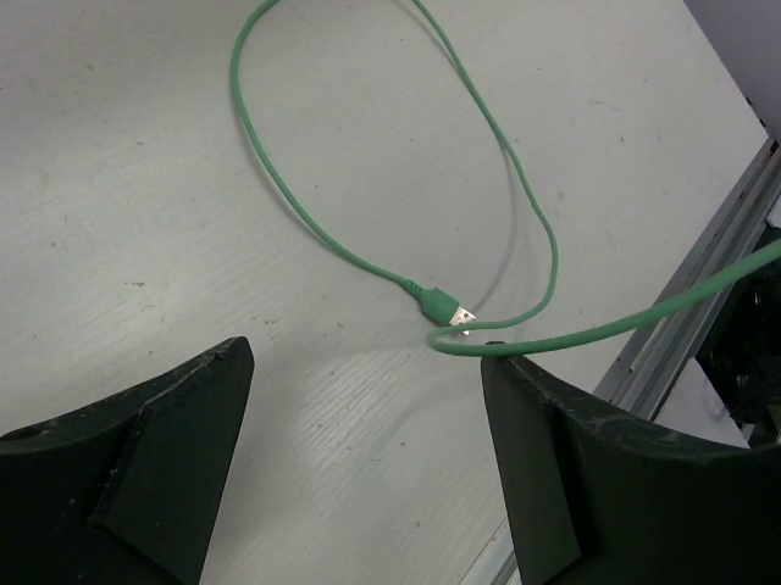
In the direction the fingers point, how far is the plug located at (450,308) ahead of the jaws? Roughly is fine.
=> 8 centimeters.
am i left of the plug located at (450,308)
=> Yep.
